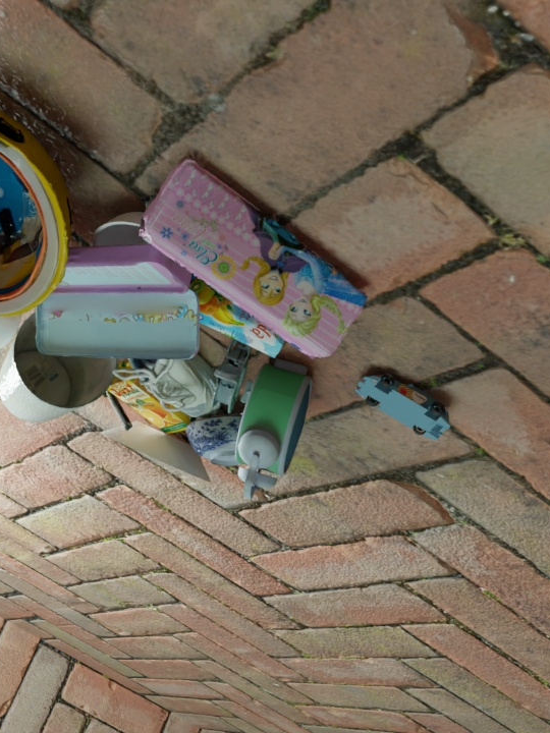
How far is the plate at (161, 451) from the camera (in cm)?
133.5
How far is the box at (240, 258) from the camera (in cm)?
92.0
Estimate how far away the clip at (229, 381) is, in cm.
110.2
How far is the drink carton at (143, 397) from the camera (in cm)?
125.0
